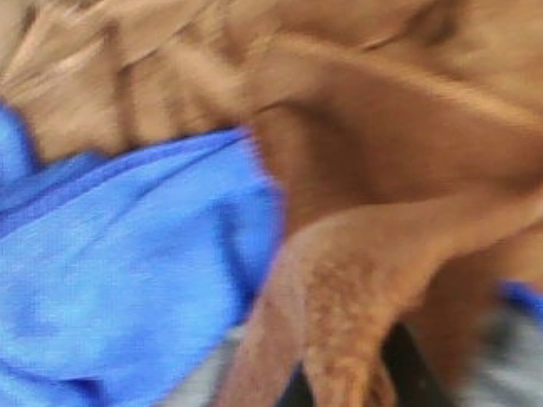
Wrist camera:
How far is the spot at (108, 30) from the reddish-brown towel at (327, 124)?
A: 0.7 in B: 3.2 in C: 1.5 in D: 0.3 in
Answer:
B
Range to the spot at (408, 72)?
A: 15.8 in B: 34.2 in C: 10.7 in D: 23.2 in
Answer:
C
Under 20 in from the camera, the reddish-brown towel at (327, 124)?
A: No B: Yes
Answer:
B
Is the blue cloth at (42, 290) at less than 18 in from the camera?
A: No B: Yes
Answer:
B
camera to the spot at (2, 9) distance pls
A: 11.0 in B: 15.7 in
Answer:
A
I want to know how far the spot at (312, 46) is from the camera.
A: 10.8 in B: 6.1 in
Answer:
A
